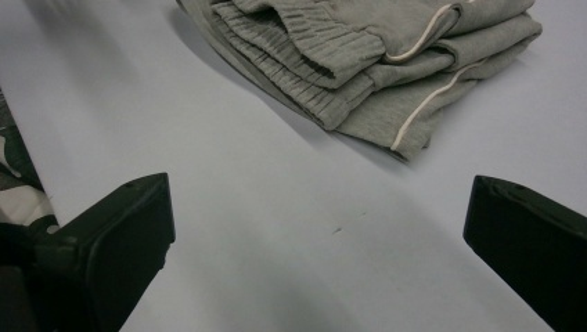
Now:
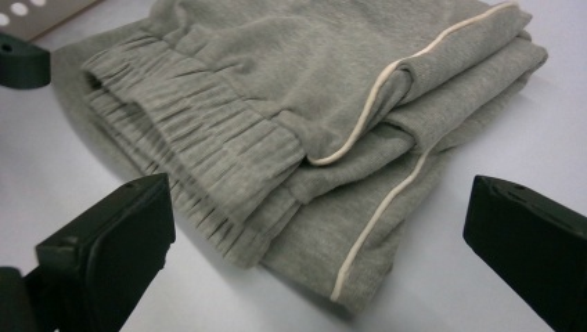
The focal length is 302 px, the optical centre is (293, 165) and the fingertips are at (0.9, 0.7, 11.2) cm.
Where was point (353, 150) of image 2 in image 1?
[415, 56]
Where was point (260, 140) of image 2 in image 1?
[354, 40]
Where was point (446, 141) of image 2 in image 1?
[471, 72]
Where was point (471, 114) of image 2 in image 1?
[490, 55]
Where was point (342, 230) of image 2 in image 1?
[400, 109]
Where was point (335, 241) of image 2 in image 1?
[396, 115]
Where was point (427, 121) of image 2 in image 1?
[464, 46]
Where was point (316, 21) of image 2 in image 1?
out of view
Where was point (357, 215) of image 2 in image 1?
[411, 102]
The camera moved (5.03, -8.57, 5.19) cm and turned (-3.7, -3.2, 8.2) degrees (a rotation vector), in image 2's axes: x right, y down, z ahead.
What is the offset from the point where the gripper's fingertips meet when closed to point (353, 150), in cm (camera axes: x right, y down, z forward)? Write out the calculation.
Same point in image 1: (415, 56)
Lens distortion: small
Corrected for the turn = (415, 56) rotated by (3.7, 3.2, -8.2) degrees = (420, 12)
Disparity in y = 12 - 150 = -138 px
Pixels from centre = 12 - 165 = -153 px
Depth = (focal length * move down - pixels from centre * move ahead) / disparity = (302 * (-8.57) - (-153) * 5.19) / (-138) = (-2588.14 - (-794.07)) / (-138) = -1794.07 / (-138) = 13.0 cm
Right of the camera = (x - centre x) * depth / focal length = (353 - 293) * 13.0 / 302 = 2.6 cm
Down from the camera = (y - centre y) * depth / focal length = (150 - 165) * 13.0 / 302 = -0.6 cm
Offset = (right, down, depth) - fingertips = (2.6, -0.6, 13.0) - (0.9, 0.7, 11.2) = (1.7, -1.3, 1.8) cm
Would the fingertips close on that exact spot? no
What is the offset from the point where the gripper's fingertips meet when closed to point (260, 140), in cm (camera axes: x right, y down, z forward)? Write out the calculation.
Same point in image 1: (354, 40)
Lens distortion: small
Corrected for the turn = (354, 40) rotated by (3.7, 3.2, -8.2) degrees = (353, 6)
Disparity in y = 6 - 140 = -134 px
Pixels from centre = 6 - 165 = -159 px
Depth = (focal length * move down - pixels from centre * move ahead) / disparity = (302 * (-8.57) - (-159) * 5.19) / (-134) = (-2588.14 - (-825.21)) / (-134) = -1762.93 / (-134) = 13.2 cm
Right of the camera = (x - centre x) * depth / focal length = (260 - 293) * 13.2 / 302 = -1.4 cm
Down from the camera = (y - centre y) * depth / focal length = (140 - 165) * 13.2 / 302 = -1.1 cm
Offset = (right, down, depth) - fingertips = (-1.4, -1.1, 13.2) - (0.9, 0.7, 11.2) = (-2.3, -1.8, 2.0) cm
Would the fingertips close on that exact spot? no
